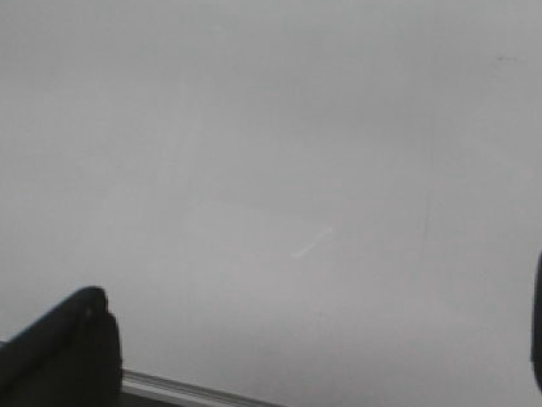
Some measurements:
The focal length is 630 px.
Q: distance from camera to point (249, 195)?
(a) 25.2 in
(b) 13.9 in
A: (b) 13.9 in
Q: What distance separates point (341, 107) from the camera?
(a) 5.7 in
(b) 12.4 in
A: (b) 12.4 in
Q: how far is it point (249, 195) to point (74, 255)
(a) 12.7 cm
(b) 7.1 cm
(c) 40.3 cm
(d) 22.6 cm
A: (a) 12.7 cm
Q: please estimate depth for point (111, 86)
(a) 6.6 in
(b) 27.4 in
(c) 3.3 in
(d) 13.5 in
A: (d) 13.5 in
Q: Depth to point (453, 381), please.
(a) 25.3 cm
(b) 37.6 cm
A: (b) 37.6 cm
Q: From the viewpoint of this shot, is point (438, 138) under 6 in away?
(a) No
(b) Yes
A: (a) No
